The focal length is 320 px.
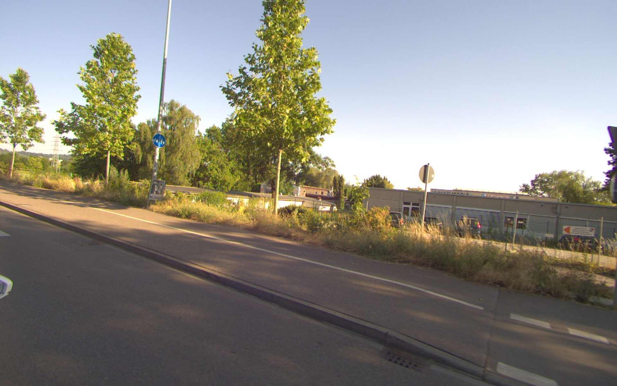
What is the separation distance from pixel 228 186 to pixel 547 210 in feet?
106

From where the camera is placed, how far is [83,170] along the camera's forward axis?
62052mm

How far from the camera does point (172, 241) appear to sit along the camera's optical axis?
757cm

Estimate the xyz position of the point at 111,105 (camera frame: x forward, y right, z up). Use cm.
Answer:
(1800, -1130, 524)

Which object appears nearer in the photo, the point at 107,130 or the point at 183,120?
the point at 107,130

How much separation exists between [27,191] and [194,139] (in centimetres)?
4352

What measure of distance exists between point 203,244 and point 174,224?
3228mm

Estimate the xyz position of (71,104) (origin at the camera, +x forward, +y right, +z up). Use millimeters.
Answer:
(17318, -13012, 5132)

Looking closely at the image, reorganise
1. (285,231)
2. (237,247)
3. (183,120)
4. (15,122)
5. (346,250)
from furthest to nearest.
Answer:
(183,120), (15,122), (285,231), (346,250), (237,247)

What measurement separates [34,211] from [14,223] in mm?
1713

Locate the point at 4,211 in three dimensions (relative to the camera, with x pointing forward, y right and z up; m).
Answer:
(10.38, -10.00, -0.30)

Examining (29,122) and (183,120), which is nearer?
(29,122)

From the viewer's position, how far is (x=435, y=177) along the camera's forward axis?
10736 mm

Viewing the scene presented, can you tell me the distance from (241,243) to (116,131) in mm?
14383

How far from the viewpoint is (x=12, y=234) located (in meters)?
7.16

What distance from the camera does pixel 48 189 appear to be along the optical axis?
19082 millimetres

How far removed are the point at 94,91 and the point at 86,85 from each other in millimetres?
2087

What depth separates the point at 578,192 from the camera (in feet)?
253

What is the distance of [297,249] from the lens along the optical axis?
8.04m

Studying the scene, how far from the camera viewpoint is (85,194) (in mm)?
16416

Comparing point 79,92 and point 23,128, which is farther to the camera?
point 23,128

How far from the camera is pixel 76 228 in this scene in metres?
8.18

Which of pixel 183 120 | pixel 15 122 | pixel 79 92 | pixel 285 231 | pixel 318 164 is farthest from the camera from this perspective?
pixel 183 120
